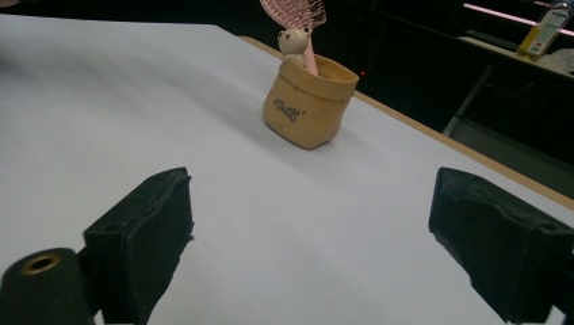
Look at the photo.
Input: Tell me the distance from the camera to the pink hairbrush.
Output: Roughly 0.297 m from the viewpoint.
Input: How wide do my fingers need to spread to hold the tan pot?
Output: roughly 0.075 m
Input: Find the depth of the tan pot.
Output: 0.276 m, roughly.
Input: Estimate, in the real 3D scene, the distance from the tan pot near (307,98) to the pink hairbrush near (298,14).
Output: Looks like 0.093 m.
